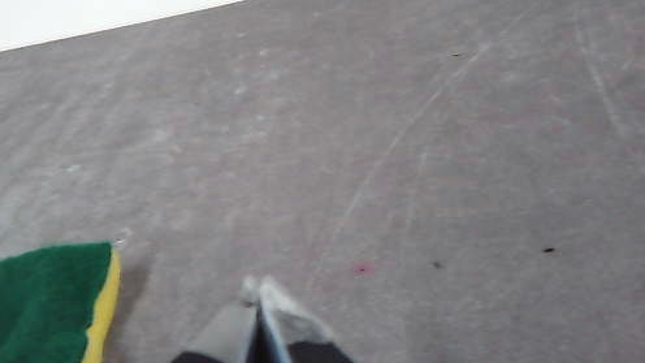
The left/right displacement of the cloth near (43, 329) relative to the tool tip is 0.101 m left.
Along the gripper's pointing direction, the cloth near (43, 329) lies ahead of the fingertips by 0.117 m.
